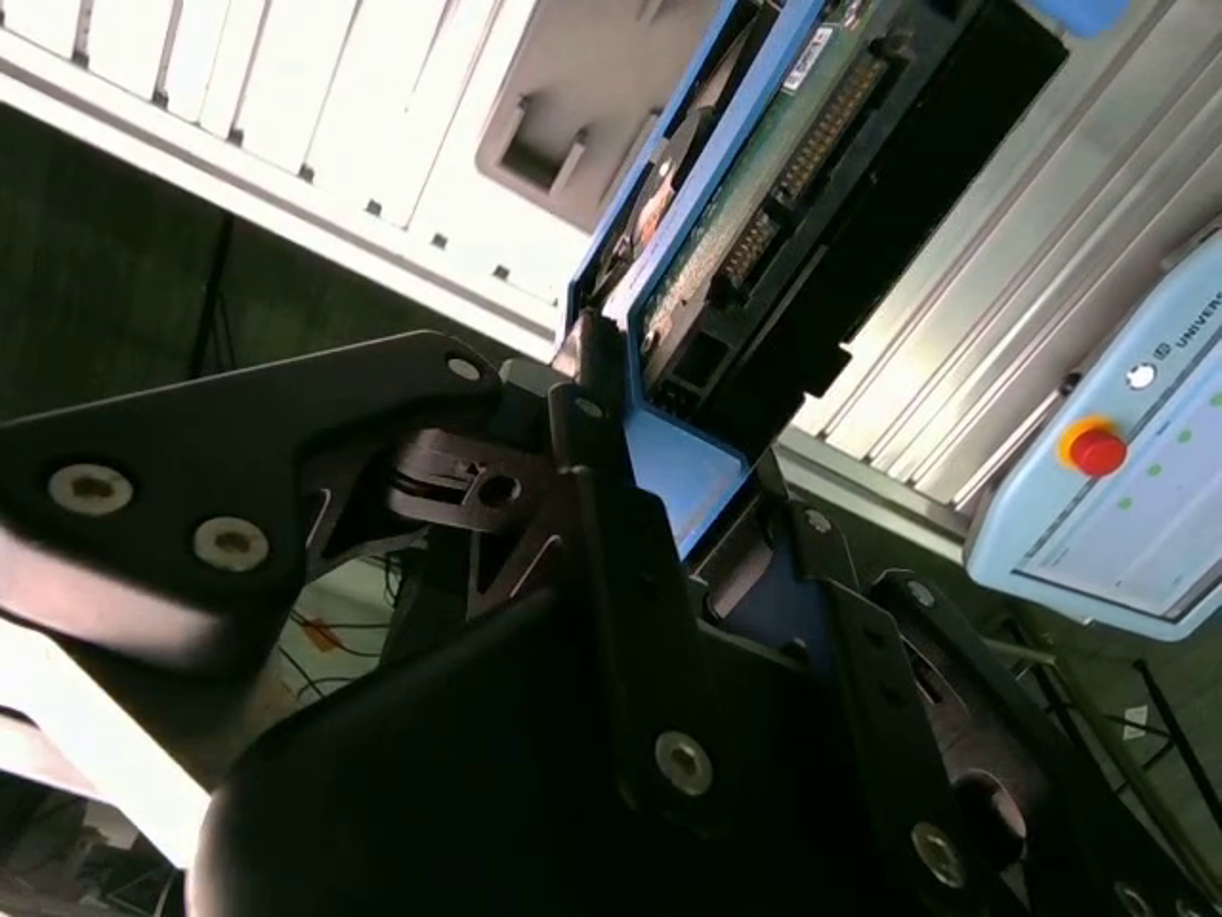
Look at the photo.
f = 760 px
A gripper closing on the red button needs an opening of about 3.1 centimetres.
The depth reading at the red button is 45.1 centimetres.
